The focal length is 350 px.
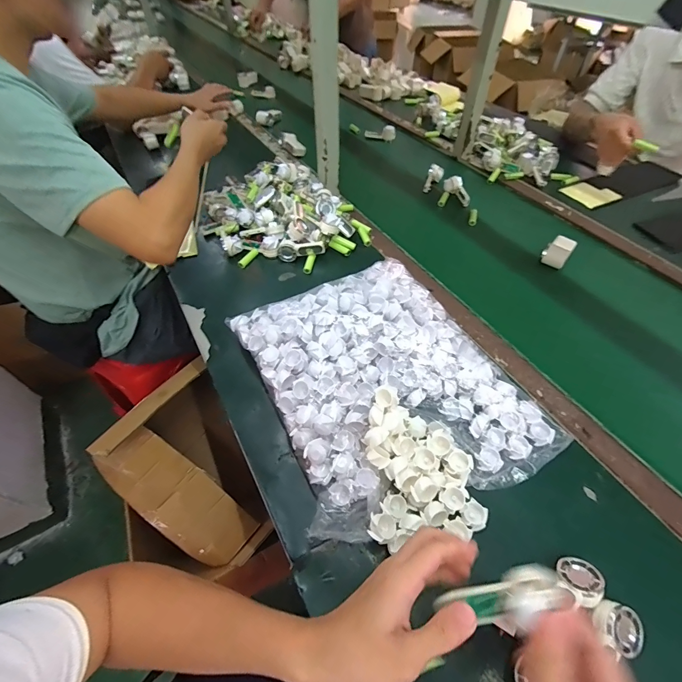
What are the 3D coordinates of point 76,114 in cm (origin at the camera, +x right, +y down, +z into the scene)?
(-64.6, -55.3, 84.8)

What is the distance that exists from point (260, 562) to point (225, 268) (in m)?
0.612

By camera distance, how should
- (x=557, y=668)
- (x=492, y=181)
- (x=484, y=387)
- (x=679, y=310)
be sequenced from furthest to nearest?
(x=492, y=181), (x=679, y=310), (x=484, y=387), (x=557, y=668)

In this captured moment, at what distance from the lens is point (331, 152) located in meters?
0.785

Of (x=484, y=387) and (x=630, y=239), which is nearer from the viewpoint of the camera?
(x=484, y=387)

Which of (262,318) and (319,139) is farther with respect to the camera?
(319,139)

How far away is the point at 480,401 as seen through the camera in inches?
18.83

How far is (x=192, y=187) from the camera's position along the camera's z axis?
61.3cm

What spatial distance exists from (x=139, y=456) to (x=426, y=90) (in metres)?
1.561

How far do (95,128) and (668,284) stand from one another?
5.481 ft

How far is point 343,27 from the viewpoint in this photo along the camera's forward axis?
1680 millimetres

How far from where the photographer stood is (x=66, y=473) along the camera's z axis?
1.143 m

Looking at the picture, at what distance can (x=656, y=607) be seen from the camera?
371 millimetres

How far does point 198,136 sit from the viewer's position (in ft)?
2.090

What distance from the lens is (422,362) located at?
0.495 m

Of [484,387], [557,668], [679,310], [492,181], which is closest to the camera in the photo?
[557,668]

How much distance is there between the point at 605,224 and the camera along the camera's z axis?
0.796 meters

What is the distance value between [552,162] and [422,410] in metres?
0.845

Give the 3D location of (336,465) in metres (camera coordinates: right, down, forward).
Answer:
(-0.006, 0.153, 0.425)

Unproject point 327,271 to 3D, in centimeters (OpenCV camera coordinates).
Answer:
(-2.8, -14.1, 70.2)

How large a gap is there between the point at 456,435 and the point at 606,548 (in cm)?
20.5

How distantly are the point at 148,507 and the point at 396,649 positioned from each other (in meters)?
0.600

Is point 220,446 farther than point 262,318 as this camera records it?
Yes
